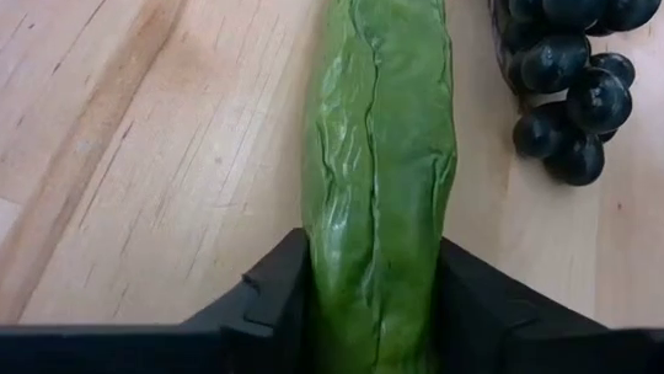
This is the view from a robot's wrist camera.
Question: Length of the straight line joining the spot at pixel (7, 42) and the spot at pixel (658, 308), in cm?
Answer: 23.1 centimetres

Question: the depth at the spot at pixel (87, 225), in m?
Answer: 0.097 metres

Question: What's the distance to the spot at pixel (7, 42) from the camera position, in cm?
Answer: 10.0 centimetres

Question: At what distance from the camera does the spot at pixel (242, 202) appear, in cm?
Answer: 11.0 centimetres

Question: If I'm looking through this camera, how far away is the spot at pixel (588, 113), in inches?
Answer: 5.0 inches

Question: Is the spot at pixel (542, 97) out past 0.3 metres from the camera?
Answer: no

